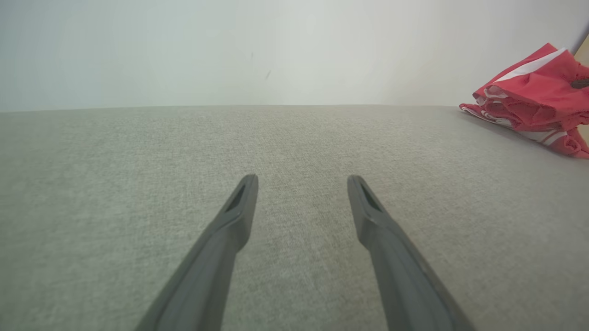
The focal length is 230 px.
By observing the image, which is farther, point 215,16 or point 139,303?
point 215,16

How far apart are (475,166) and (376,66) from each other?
15.75 inches

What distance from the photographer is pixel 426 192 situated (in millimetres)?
156

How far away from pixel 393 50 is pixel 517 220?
19.36 inches

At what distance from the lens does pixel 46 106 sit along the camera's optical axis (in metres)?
0.332

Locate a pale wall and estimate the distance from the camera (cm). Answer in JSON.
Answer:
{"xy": [276, 46], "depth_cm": 42.3}

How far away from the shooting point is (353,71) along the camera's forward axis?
1.688ft

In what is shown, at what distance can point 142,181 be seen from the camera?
0.126 meters

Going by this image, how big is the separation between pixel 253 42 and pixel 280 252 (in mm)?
399

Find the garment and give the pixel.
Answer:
[536, 87]

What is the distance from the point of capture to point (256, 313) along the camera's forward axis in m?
0.081

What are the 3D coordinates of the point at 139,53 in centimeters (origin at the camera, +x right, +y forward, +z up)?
(-24.3, 34.6, 16.8)

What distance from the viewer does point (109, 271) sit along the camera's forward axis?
3.31 inches

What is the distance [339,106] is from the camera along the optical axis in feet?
1.088

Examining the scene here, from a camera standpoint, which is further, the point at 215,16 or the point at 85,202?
the point at 215,16

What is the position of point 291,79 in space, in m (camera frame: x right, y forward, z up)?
(-0.005, 0.467, 0.167)

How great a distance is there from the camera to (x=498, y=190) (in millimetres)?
175

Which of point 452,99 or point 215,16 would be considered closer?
point 215,16

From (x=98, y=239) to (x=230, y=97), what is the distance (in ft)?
1.245
